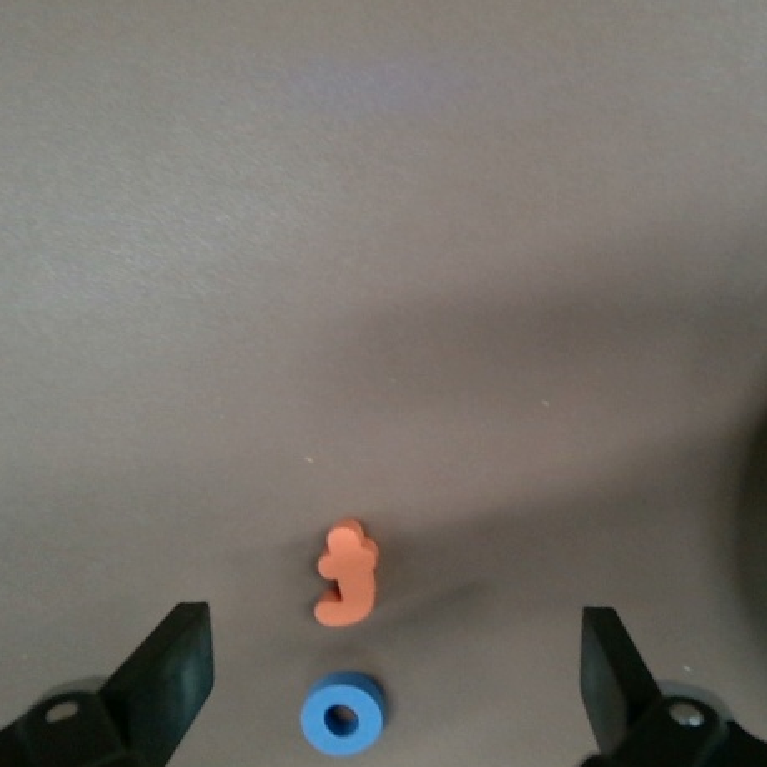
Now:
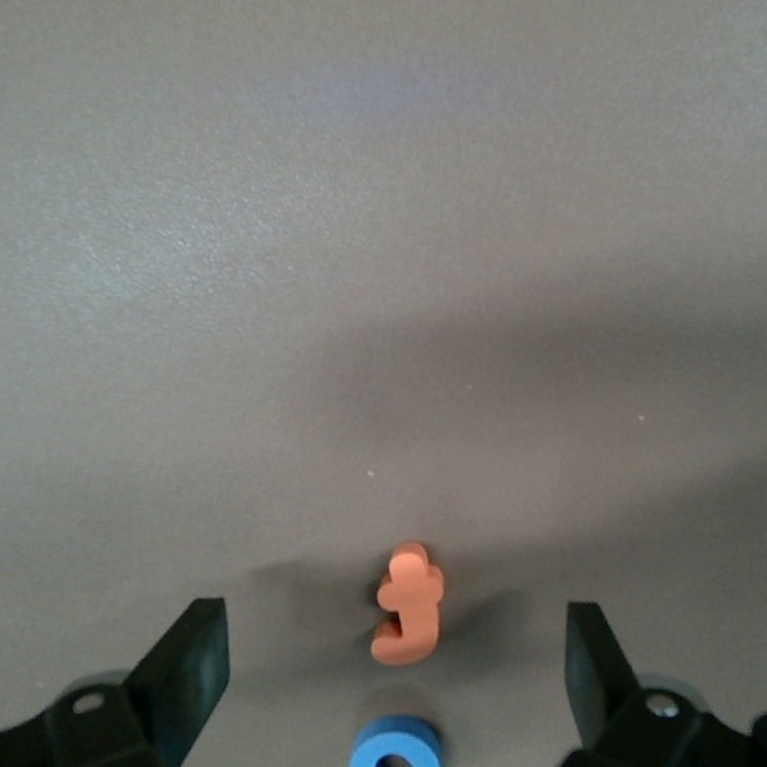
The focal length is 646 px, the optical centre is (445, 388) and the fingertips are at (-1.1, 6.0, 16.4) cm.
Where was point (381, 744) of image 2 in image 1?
[329, 696]
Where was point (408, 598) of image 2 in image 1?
[345, 567]
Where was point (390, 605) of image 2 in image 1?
[329, 574]
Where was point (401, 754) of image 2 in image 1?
[347, 704]
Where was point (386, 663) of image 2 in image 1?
[329, 624]
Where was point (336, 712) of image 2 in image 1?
[286, 669]
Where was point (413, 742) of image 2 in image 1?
[357, 694]
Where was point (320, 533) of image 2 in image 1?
[265, 513]
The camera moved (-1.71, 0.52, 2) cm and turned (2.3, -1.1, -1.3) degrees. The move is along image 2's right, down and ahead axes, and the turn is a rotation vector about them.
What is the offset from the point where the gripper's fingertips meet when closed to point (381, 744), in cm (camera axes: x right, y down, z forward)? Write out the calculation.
Same point in image 1: (329, 696)
Lens distortion: small
Without the rotation = (329, 696) rotated by (-2.3, 1.1, 1.3) degrees = (332, 725)
Shift in x = 332 - 381 = -49 px
Pixels from centre = 332 - 445 = -113 px
Depth = (focal length * move right - pixels from centre * move ahead) / shift = (646 * (-1.71) - (-113) * 2) / (-49) = (-1104.66 - (-226)) / (-49) = -878.66 / (-49) = 17.9 cm
Right of the camera = (x - centre x) * depth / focal length = (381 - 445) * 17.9 / 646 = -1.8 cm
Down from the camera = (y - centre y) * depth / focal length = (744 - 388) * 17.9 / 646 = 9.9 cm
Offset = (right, down, depth) - fingertips = (-1.8, 9.9, 17.9) - (-1.1, 6.0, 16.4) = (-0.7, 3.9, 1.5) cm
Would closing now pinch that exact spot? no
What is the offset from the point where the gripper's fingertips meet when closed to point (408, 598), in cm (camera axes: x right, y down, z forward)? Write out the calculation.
Same point in image 1: (345, 567)
Lens distortion: small
Without the rotation = (345, 567) rotated by (-2.3, 1.1, 1.3) degrees = (352, 592)
Shift in x = 352 - 408 = -56 px
Pixels from centre = 352 - 445 = -93 px
Depth = (focal length * move right - pixels from centre * move ahead) / shift = (646 * (-1.71) - (-93) * 2) / (-56) = (-1104.66 - (-186)) / (-56) = -918.66 / (-56) = 16.4 cm
Right of the camera = (x - centre x) * depth / focal length = (408 - 445) * 16.4 / 646 = -0.9 cm
Down from the camera = (y - centre y) * depth / focal length = (598 - 388) * 16.4 / 646 = 5.3 cm
Offset = (right, down, depth) - fingertips = (-0.9, 5.3, 16.4) - (-1.1, 6.0, 16.4) = (0.2, -0.7, 0.0) cm
Would closing now pinch that exact spot? yes
